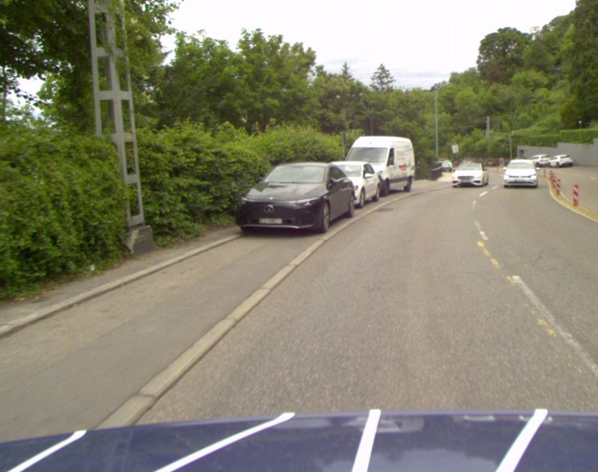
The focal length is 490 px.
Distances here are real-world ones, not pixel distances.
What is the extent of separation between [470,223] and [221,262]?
258 inches

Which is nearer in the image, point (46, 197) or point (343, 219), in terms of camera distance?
point (46, 197)

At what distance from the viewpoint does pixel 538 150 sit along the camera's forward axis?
221 feet

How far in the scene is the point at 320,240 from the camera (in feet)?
33.1

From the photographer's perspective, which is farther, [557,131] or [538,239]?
[557,131]

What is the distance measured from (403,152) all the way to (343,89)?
1000 inches

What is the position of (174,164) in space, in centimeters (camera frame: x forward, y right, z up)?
(936, -218, 134)

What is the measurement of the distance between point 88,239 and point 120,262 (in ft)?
2.80

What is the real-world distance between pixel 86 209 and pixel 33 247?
1.06 metres

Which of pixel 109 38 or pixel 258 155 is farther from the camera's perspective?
pixel 258 155

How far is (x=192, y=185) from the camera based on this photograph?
397 inches

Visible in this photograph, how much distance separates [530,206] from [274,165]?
28.2 feet

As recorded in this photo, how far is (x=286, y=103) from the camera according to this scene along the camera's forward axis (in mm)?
24262

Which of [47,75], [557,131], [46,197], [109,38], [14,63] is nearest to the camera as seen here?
[46,197]

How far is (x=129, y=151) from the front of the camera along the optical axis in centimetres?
815

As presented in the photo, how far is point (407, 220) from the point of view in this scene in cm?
1294

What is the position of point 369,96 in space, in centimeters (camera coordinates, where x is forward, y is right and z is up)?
(4698, 721, 1388)

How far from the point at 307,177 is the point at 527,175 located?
58.9ft

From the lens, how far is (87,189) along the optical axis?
7154mm

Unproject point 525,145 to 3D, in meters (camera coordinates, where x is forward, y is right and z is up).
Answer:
(71.52, 35.87, 13.96)

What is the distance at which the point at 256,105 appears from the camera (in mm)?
23051

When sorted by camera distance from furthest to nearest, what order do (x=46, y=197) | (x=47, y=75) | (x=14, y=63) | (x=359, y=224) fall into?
(x=359, y=224)
(x=14, y=63)
(x=47, y=75)
(x=46, y=197)

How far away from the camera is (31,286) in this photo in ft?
21.7
